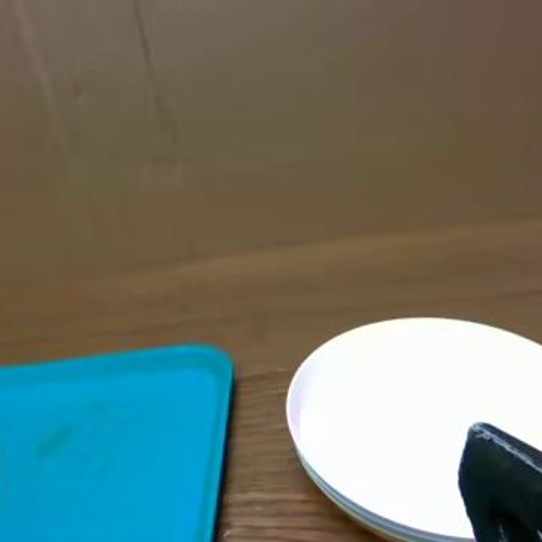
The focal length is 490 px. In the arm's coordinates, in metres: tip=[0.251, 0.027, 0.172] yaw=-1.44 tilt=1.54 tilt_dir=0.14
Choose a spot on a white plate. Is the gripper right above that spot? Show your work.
White plate: at (414, 377)
Going straight down, the gripper lands: below the image
Offset right in the image ~ 0.103 m
Offset up in the image ~ 0.212 m
Image right, in the arm's axes = (cos(yaw), sin(yaw)) = (cos(-1.44), sin(-1.44)) = (0.130, -0.991)
Image up, in the arm's axes = (-sin(yaw), cos(yaw)) = (0.991, 0.130)
Move = offset right * image right + offset up * image up = 0.103 * (0.130, -0.991) + 0.212 * (0.991, 0.130) = (0.223, -0.075) m
Goal = tip + move = (0.251, 0.027) + (0.223, -0.075) = (0.474, -0.048) m
Distance to move = sqrt(0.223**2 + (-0.075)**2) = 0.235 m
Lined up (within 0.02 m)? 0.235 >= 0.02, so no
